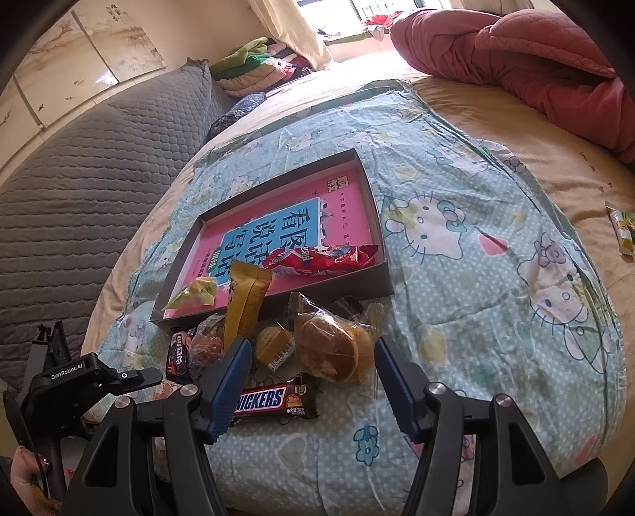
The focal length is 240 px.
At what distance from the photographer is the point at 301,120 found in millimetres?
581

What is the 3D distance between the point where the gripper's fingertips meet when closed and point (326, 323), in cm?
3.1

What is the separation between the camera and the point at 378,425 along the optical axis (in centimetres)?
13.8

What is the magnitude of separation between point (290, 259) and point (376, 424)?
0.162 meters

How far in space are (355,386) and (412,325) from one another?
0.061 meters

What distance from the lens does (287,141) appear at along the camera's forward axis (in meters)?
0.516

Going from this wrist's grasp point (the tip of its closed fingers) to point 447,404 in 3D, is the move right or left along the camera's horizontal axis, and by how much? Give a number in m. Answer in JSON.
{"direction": "right", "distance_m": 0.044}

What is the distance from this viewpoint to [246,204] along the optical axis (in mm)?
388

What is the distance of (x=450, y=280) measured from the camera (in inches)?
6.93

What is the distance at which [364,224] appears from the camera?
0.249m

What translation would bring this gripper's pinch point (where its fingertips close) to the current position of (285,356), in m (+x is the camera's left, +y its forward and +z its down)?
(0.024, 0.055, 0.025)

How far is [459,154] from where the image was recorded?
26.5cm

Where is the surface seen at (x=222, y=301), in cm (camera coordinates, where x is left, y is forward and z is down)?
(10.8, 27.0, 2.7)

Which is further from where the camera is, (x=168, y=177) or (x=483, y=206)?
(x=168, y=177)

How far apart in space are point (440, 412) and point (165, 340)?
0.331 meters

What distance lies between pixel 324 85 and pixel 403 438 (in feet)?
3.843

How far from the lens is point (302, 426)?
15.7cm

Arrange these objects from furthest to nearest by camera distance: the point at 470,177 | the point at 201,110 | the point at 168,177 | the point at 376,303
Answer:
the point at 201,110 > the point at 168,177 > the point at 470,177 > the point at 376,303

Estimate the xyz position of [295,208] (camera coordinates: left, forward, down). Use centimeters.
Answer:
(2.7, 32.8, -9.6)

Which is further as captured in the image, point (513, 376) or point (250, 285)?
point (250, 285)

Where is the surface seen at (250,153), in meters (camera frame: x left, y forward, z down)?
(0.171, 0.571, -0.330)

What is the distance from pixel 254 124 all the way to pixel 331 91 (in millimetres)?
313

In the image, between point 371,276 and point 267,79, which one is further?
point 267,79

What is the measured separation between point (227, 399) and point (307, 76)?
184.0cm

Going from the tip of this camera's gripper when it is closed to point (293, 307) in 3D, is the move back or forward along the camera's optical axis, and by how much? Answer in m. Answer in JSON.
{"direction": "forward", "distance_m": 0.048}

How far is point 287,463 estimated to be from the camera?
0.464 feet

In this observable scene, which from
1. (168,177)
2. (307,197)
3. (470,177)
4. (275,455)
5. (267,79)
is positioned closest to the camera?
(275,455)
